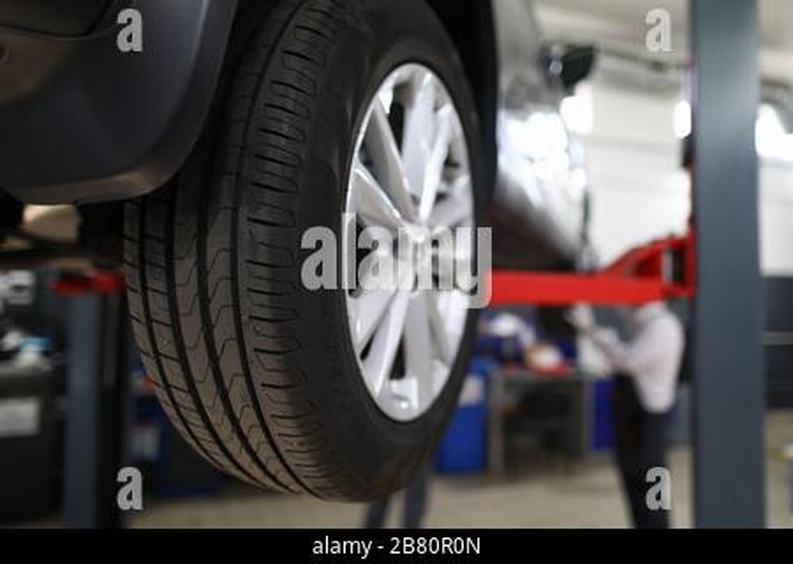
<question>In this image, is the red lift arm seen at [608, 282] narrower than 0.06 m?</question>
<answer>no</answer>
